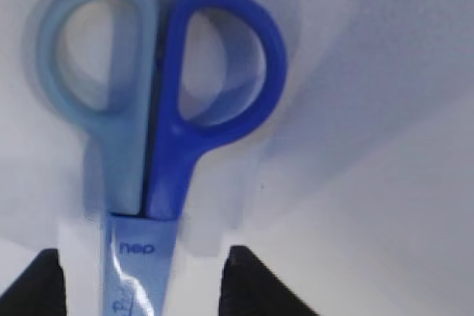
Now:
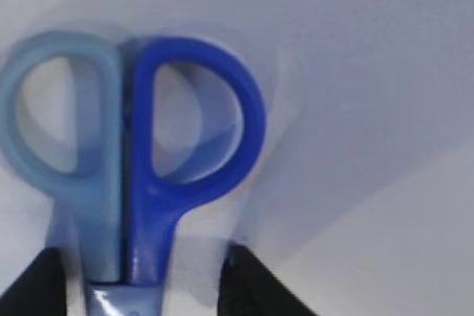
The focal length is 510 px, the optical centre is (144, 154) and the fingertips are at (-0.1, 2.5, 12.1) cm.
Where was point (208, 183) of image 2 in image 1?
[229, 125]
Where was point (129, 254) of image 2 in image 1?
[150, 188]
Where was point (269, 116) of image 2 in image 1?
[290, 68]
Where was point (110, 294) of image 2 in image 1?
[129, 226]
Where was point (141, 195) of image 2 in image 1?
[165, 133]
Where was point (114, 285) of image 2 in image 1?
[133, 217]
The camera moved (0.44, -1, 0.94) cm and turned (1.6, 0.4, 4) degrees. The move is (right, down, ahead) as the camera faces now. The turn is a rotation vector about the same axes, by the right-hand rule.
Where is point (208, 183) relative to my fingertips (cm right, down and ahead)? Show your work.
In image 1: (229, 125)
Lens distortion: small
Corrected for the turn = (229, 125) rotated by (-1.6, -0.4, -4) degrees = (224, 134)
Shift in y = 134 - 183 = -49 px
Pixels from centre = 134 - 154 = -20 px
Depth = (focal length × move down - pixels from centre × move ahead) / shift = (510 × (-1) - (-20) × 0.94) / (-49) = (-510 - (-18.8)) / (-49) = -491.2 / (-49) = 10.0 cm
Right of the camera = (x - centre x) × depth / focal length = (208 - 144) × 10.0 / 510 = 1.3 cm
Down from the camera = (y - centre y) × depth / focal length = (183 - 154) × 10.0 / 510 = 0.6 cm
Offset = (right, down, depth) - fingertips = (1.3, 0.6, 10.0) - (-0.1, 2.5, 12.1) = (1.4, -1.9, -2.1) cm
Between the fingers? no
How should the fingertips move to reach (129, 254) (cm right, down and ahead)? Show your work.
In image 1: (150, 188)
Lens distortion: small
Corrected for the turn = (150, 188) rotated by (-1.6, -0.4, -4) degrees = (149, 202)
Shift in y = 202 - 254 = -52 px
Pixels from centre = 202 - 154 = 48 px
Depth = (focal length × move down - pixels from centre × move ahead) / shift = (510 × (-1) - 48 × 0.94) / (-52) = (-510 - 45.12) / (-52) = -555.12 / (-52) = 10.7 cm
Right of the camera = (x - centre x) × depth / focal length = (129 - 144) × 10.7 / 510 = -0.3 cm
Down from the camera = (y - centre y) × depth / focal length = (254 - 154) × 10.7 / 510 = 2.1 cm
Offset = (right, down, depth) - fingertips = (-0.3, 2.1, 10.7) - (-0.1, 2.5, 12.1) = (-0.2, -0.4, -1.4) cm
Between the fingers? yes
